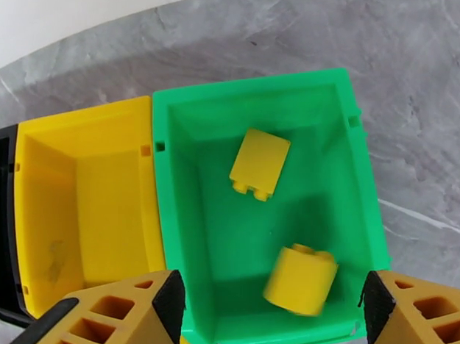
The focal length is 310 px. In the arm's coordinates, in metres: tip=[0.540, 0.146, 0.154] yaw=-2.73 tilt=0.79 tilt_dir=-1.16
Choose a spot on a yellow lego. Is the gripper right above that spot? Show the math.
Yellow lego: pixel (262, 153)
Going straight down, the gripper lands at: (276, 258)
Offset right in the picture ≈ -0.009 m
Offset up in the picture ≈ 0.072 m
Picture right, in the arm's axes = (cos(yaw), sin(yaw)) = (cos(-2.73), sin(-2.73)) = (-0.916, -0.400)
Picture up, in the arm's axes = (-sin(yaw), cos(yaw)) = (0.400, -0.916)
Move = offset right · picture right + offset up · picture up = -0.009 · (-0.916, -0.400) + 0.072 · (0.400, -0.916) = (0.037, -0.062) m
Goal = tip + move = (0.540, 0.146) + (0.037, -0.062) = (0.577, 0.084) m
Distance to move = √(0.037² + (-0.062)²) = 0.072 m
Lined up (within 0.02 m)? 0.072 ≥ 0.02, so no
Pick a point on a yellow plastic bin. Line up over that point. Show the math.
Yellow plastic bin: pixel (88, 231)
Going straight down, the gripper lands at: (276, 258)
Offset right in the picture ≈ -0.162 m
Offset up in the picture ≈ 0.007 m
Picture right, in the arm's axes = (cos(yaw), sin(yaw)) = (cos(-2.73), sin(-2.73)) = (-0.916, -0.400)
Picture up, in the arm's axes = (-sin(yaw), cos(yaw)) = (0.400, -0.916)
Move = offset right · picture right + offset up · picture up = -0.162 · (-0.916, -0.400) + 0.007 · (0.400, -0.916) = (0.151, 0.058) m
Goal = tip + move = (0.540, 0.146) + (0.151, 0.058) = (0.691, 0.204) m
Distance to move = √(0.151² + 0.058²) = 0.162 m
Already lined up (within 0.02 m)? 0.162 ≥ 0.02, so no
